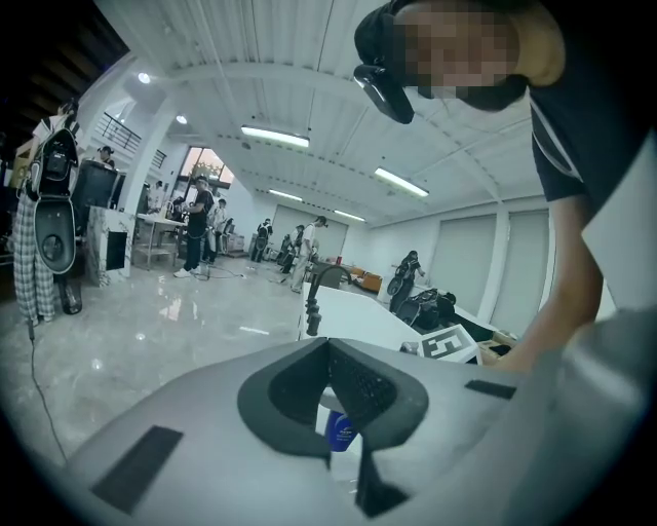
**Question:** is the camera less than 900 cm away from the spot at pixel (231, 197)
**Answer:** Yes

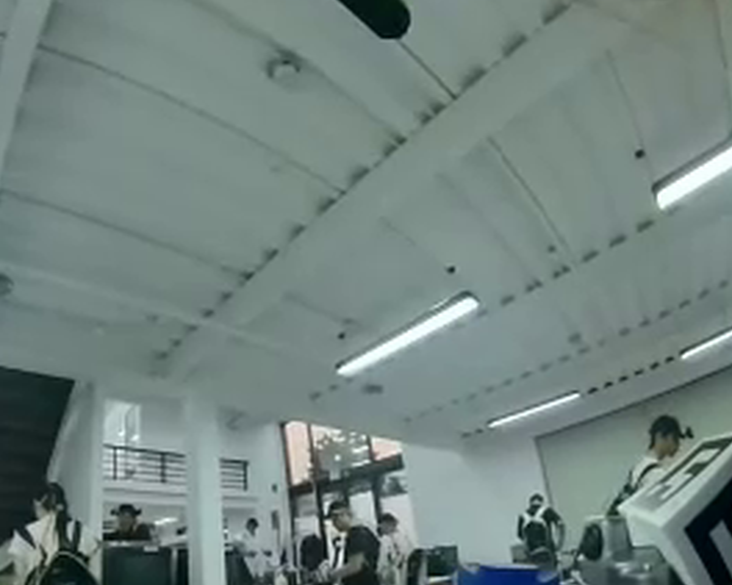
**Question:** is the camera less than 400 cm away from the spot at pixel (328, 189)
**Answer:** Yes

